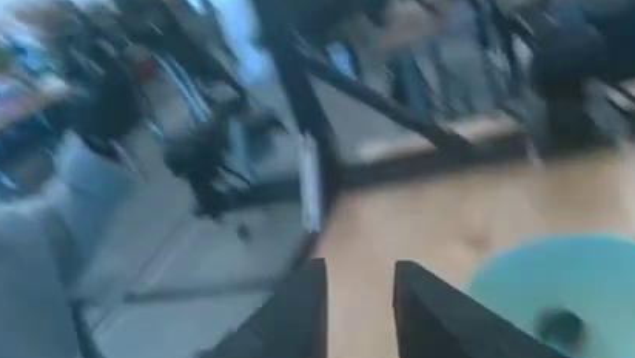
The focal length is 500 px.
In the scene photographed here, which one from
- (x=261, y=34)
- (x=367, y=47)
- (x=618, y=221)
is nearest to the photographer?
(x=618, y=221)

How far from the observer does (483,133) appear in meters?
0.798

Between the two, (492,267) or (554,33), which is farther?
(554,33)

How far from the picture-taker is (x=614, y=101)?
27.56 inches

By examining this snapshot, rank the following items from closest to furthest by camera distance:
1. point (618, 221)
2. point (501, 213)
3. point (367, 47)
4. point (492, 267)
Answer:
point (492, 267) < point (618, 221) < point (501, 213) < point (367, 47)

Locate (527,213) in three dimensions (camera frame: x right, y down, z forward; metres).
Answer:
(0.255, 0.043, 0.608)

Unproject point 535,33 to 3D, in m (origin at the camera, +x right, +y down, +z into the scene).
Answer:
(0.275, -0.183, 0.649)

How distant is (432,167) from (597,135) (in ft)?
0.754

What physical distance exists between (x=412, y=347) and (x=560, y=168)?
66.2 centimetres

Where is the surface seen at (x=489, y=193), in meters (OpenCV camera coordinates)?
(0.232, 0.021, 0.681)

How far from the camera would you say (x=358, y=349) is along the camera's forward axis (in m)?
0.496

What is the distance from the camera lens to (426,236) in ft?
2.101

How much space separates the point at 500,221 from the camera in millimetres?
611

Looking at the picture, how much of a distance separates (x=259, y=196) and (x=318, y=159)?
0.518 feet

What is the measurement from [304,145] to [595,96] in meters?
0.415

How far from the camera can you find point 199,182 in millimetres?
931

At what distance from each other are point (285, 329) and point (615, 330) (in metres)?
0.394

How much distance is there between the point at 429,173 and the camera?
2.611 ft

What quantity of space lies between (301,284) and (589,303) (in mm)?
379

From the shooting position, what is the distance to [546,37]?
2.098 feet

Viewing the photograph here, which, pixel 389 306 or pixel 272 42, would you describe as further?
pixel 272 42

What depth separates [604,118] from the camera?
67.5 centimetres

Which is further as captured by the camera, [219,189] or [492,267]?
[219,189]
